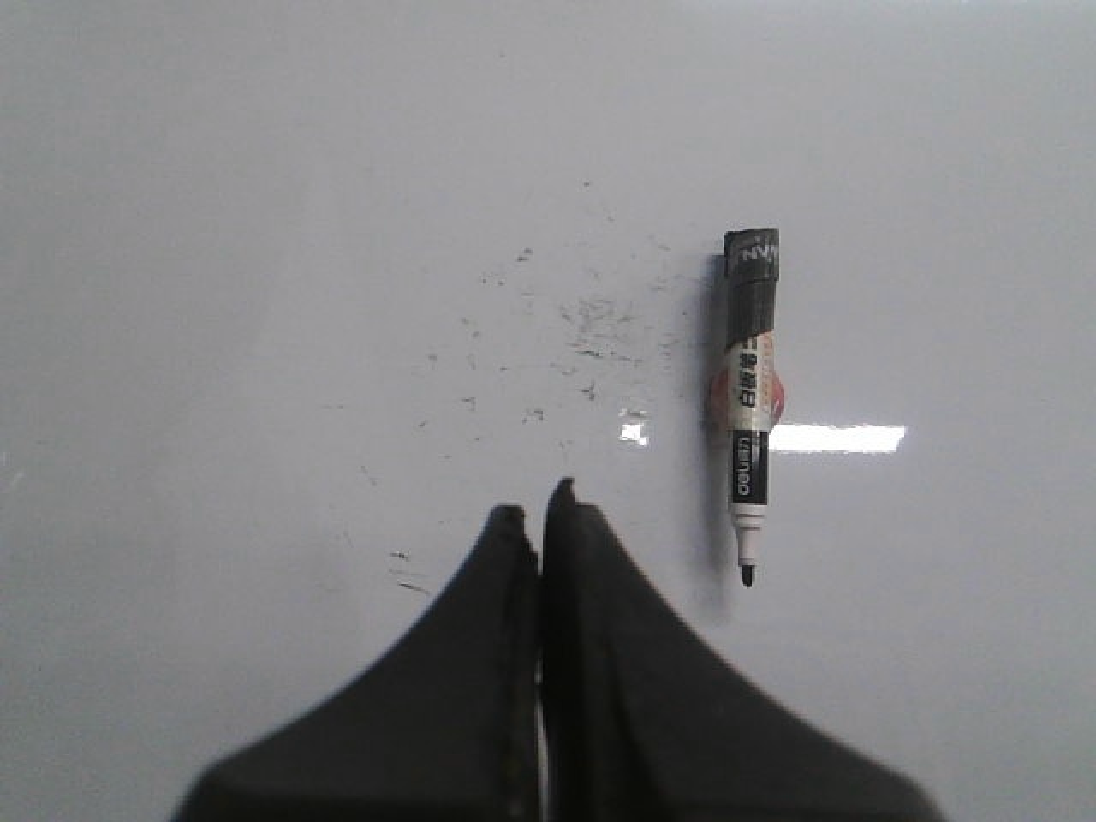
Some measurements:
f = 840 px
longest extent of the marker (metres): 0.14
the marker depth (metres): 0.33
